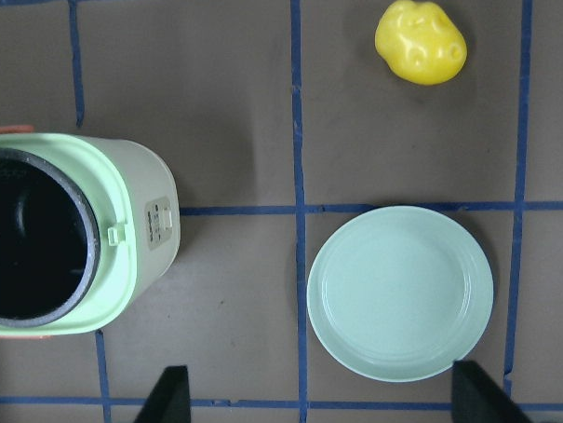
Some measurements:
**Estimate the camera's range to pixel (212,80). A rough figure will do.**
roughly 47 cm

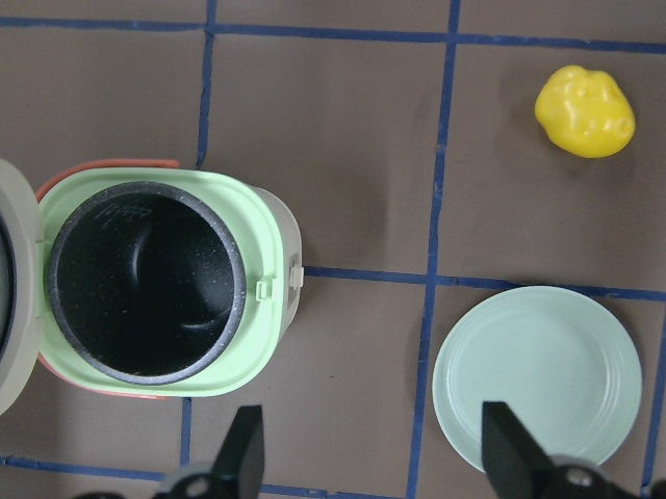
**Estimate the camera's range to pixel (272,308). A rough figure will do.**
roughly 35 cm

